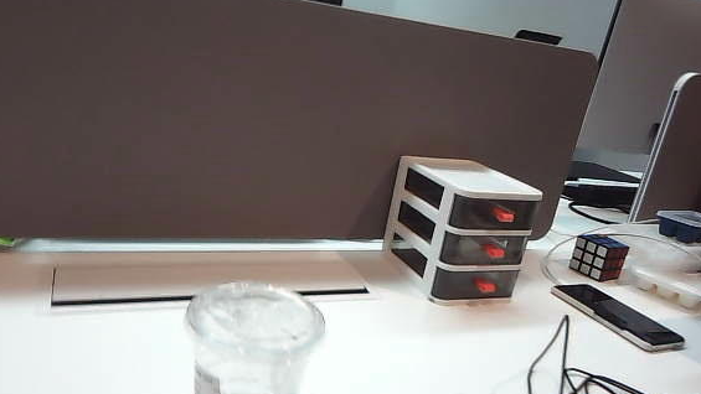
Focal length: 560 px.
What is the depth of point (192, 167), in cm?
72.2
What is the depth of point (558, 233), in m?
1.128
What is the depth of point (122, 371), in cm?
50.2
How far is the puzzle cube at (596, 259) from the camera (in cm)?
91.2
